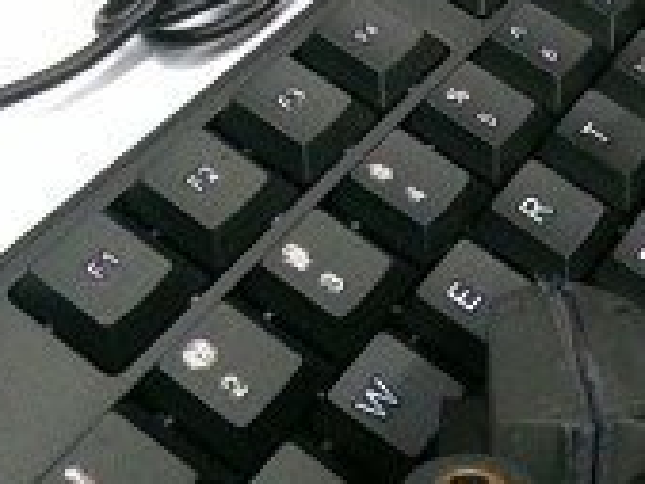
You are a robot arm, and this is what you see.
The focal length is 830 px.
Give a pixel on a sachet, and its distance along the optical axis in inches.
The camera can't see the sachet from here.
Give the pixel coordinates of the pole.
No pole in view, so I can't say.
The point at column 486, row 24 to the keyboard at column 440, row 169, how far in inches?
1.4 inches
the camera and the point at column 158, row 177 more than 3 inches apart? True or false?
true
